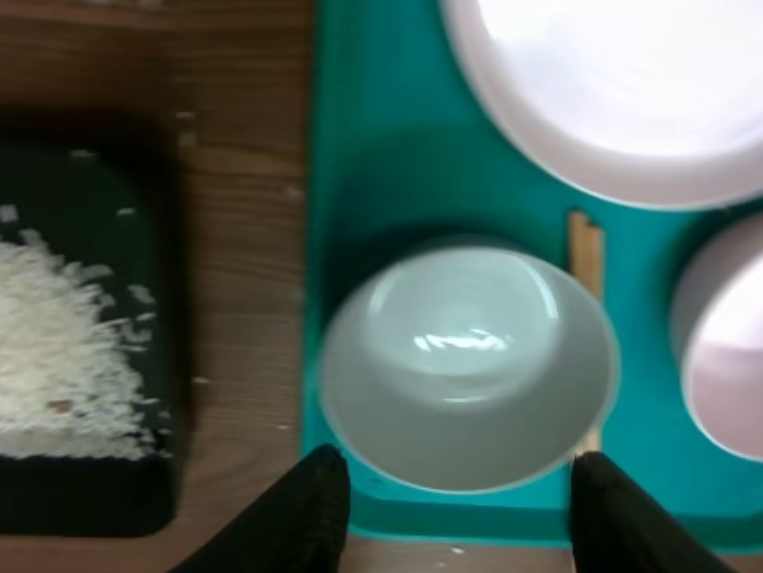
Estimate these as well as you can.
How far into the scene is the teal tray at [418, 173], counting from the camera? No need to be exact.
Around 0.24 m.
For a straight-on approach to the teal tray at [418, 173], what lateral and vertical repositioning does the gripper need first? No need to be exact.
Approximately 0.02 m left and 0.00 m up.
